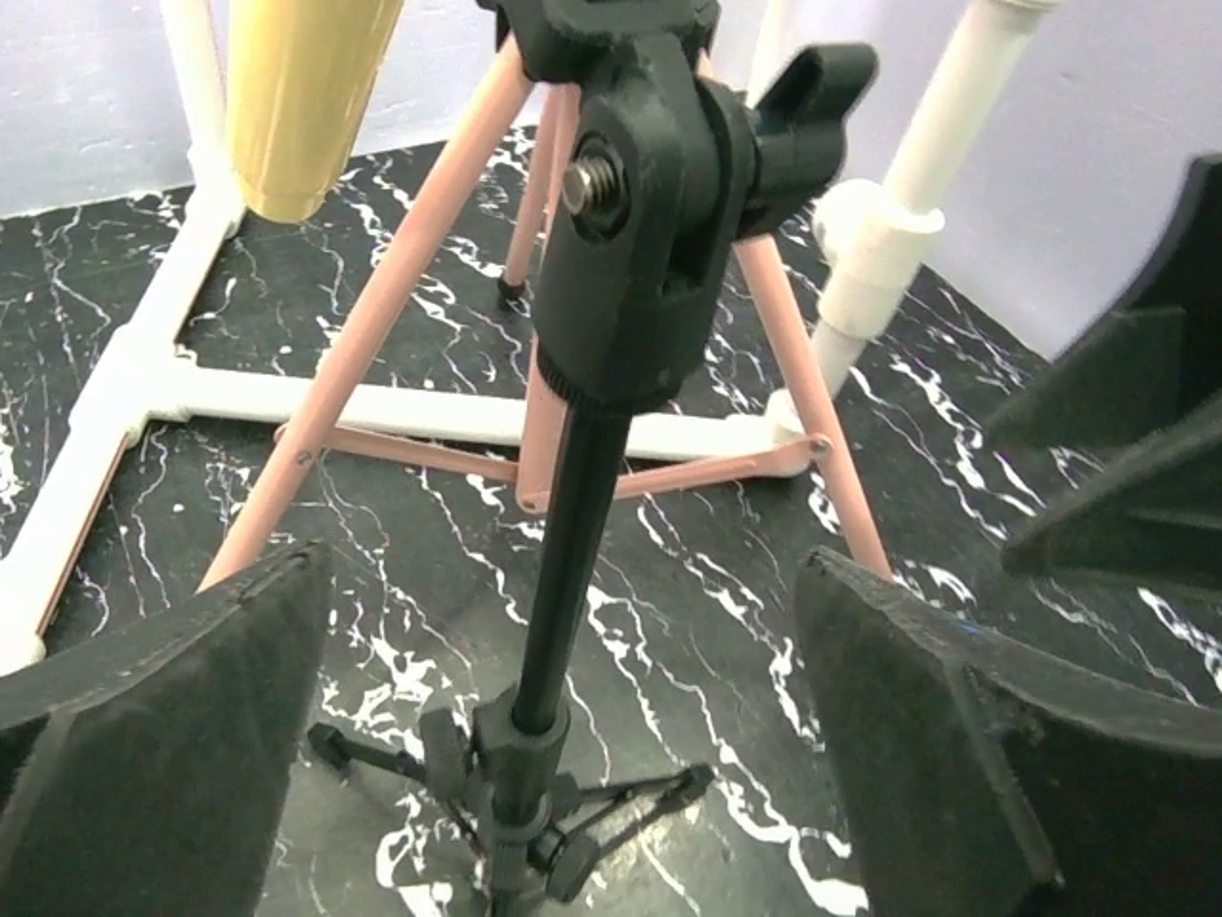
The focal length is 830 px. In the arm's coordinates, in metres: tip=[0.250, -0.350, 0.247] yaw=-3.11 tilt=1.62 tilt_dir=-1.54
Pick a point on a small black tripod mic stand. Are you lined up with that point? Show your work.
Small black tripod mic stand: pixel (697, 170)
Where the gripper would land if lowered vertically: (560, 564)
Offset right in the image ≈ 0.007 m
Offset up in the image ≈ 0.001 m
Image right, in the arm's axes = (cos(yaw), sin(yaw)) = (cos(-3.11), sin(-3.11)) = (-1.000, -0.032)
Image up, in the arm's axes = (-sin(yaw), cos(yaw)) = (0.032, -1.000)
Move = offset right * image right + offset up * image up = 0.007 * (-1.000, -0.032) + 0.001 * (0.032, -1.000) = (-0.007, -0.001) m
New position = tip + move = (0.250, -0.350) + (-0.007, -0.001) = (0.243, -0.351) m
Length of the move = sqrt((-0.007)^2 + (-0.001)^2) = 0.007 m
Lined up (within 0.02 m)? 0.007 < 0.02, so yes
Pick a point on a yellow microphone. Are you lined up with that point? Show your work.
Yellow microphone: pixel (304, 42)
Where the gripper would land if lowered vertically: (560, 564)
Offset right in the image ≈ -0.065 m
Offset up in the image ≈ 0.108 m
Image right, in the arm's axes = (cos(yaw), sin(yaw)) = (cos(-3.11), sin(-3.11)) = (-1.000, -0.032)
Image up, in the arm's axes = (-sin(yaw), cos(yaw)) = (0.032, -1.000)
Move = offset right * image right + offset up * image up = -0.065 * (-1.000, -0.032) + 0.108 * (0.032, -1.000) = (0.068, -0.106) m
New position = tip + move = (0.250, -0.350) + (0.068, -0.106) = (0.318, -0.456) m
Length of the move = sqrt(0.068^2 + (-0.106)^2) = 0.126 m
Lined up (within 0.02 m)? 0.126 >= 0.02, so no
